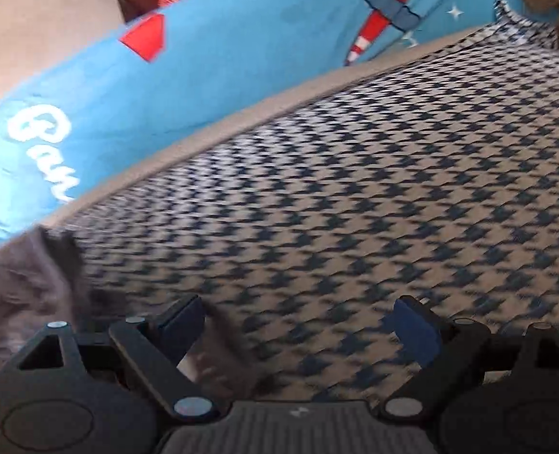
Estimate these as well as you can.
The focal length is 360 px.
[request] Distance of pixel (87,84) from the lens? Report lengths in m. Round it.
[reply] Estimated at 0.36 m.
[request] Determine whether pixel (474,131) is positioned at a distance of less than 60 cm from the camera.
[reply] yes
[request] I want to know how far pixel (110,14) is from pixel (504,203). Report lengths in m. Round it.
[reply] Looks like 1.54 m.
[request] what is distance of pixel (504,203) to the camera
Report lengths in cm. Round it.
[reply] 20 cm.
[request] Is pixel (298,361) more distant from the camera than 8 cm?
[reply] yes
